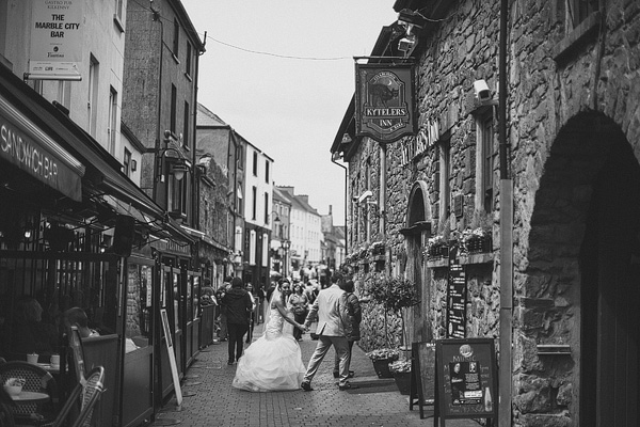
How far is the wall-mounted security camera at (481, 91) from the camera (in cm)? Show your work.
Opposite edges: (481, 79), (481, 101)
Physical size ≈ 25.1 cm
Size in pixels = 101 - 79 = 22 px
Focal length ≈ 880 px
Distance = focal length * physical size / size in pixels = 880 * 25.1 / 22 = 1004.0 cm
